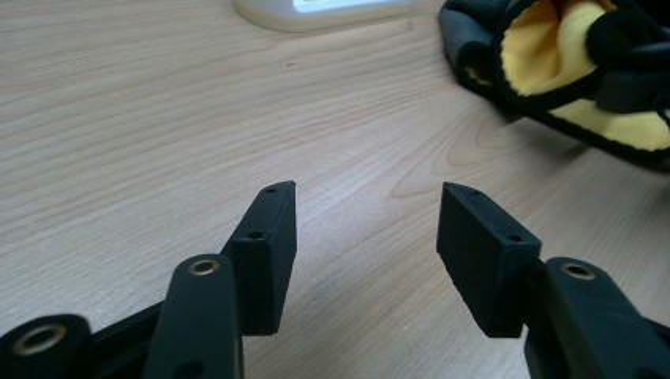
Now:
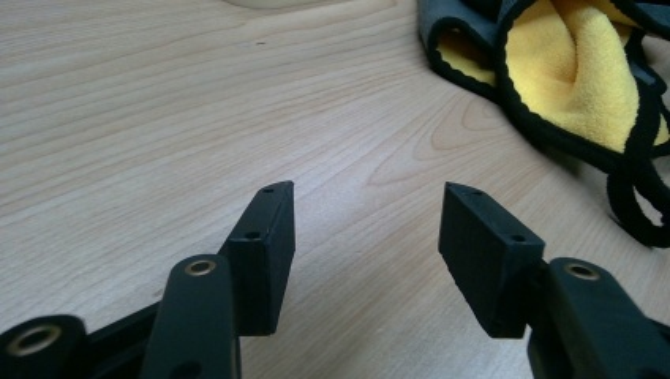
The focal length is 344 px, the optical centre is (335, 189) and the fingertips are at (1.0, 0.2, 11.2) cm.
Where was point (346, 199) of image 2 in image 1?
[372, 210]
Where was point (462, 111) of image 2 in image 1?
[475, 130]
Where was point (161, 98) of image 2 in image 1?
[204, 114]
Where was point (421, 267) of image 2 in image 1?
[441, 273]
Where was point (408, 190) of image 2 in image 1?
[428, 202]
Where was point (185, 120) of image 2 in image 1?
[226, 134]
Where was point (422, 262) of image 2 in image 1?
[442, 269]
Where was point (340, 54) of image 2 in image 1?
[363, 75]
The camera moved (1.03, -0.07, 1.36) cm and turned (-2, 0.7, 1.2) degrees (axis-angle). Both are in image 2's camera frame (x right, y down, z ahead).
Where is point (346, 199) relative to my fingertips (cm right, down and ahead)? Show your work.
Same point in image 1: (372, 210)
Lens distortion: small
With the camera's turn undone = (372, 210) rotated by (2, -0.7, -1.2) degrees = (368, 197)
Shift in x = 368 - 346 = 22 px
Pixels from centre = 368 - 335 = 33 px
Depth = (focal length * move right - pixels from centre * move ahead) / shift = (344 * 1.03 - 33 * 1.36) / 22 = (354.32 - 44.88) / 22 = 309.44 / 22 = 14.1 cm
Right of the camera = (x - centre x) * depth / focal length = (346 - 335) * 14.1 / 344 = 0.5 cm
Down from the camera = (y - centre y) * depth / focal length = (199 - 189) * 14.1 / 344 = 0.4 cm
Offset = (right, down, depth) - fingertips = (0.5, 0.4, 14.1) - (1.0, 0.2, 11.2) = (-0.5, 0.2, 2.9) cm
Between the fingers? no
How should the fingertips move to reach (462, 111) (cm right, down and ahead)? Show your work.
Same point in image 1: (475, 130)
Lens distortion: small
With the camera's turn undone = (475, 130) rotated by (2, -0.7, -1.2) degrees = (470, 115)
Shift in x = 470 - 462 = 8 px, too small to triangulate
Estimated depth ~ 19.7 cm
Right of the camera = (x - centre x) * depth / focal length = (462 - 335) * 19.7 / 344 = 7.3 cm
Down from the camera = (y - centre y) * depth / focal length = (111 - 189) * 19.7 / 344 = -4.5 cm
Offset = (right, down, depth) - fingertips = (7.3, -4.5, 19.7) - (1.0, 0.2, 11.2) = (6.3, -4.7, 8.5) cm
Between the fingers? no
